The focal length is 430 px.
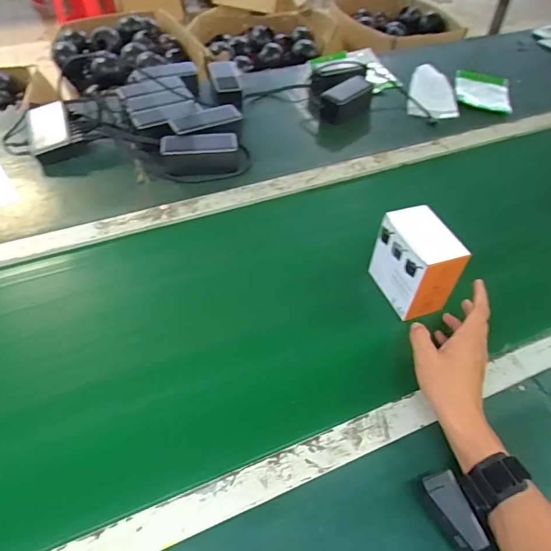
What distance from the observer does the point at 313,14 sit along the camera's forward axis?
1.996 metres

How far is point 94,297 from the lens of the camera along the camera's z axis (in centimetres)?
65.5

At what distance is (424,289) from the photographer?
55.7cm

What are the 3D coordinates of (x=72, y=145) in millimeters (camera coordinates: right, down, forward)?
(-367, -235, 779)

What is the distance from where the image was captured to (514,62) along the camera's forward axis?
1.131 meters

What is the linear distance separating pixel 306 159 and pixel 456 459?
0.571 metres

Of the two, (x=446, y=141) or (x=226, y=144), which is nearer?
(x=226, y=144)

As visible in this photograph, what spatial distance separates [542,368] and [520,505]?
20.9 centimetres

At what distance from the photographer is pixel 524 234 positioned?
104.8 centimetres

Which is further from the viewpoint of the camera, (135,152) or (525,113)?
(525,113)

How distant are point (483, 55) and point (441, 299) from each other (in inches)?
37.99

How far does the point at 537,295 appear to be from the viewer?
3.435 feet

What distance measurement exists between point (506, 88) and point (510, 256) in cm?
41.4

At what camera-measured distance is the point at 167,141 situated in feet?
2.469

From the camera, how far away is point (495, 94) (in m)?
1.002

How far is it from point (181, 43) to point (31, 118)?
1.282m

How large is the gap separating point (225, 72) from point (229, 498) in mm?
825

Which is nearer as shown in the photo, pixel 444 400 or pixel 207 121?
pixel 444 400

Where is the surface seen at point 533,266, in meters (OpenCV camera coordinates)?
(0.618, -0.022, 1.033)

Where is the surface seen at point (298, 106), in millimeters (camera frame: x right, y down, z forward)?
(51, -369, 941)

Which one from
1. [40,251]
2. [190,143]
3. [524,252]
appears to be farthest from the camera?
[524,252]

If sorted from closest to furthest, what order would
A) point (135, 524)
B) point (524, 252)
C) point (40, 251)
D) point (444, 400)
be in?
point (135, 524)
point (444, 400)
point (40, 251)
point (524, 252)

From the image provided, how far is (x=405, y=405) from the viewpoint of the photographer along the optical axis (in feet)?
1.645
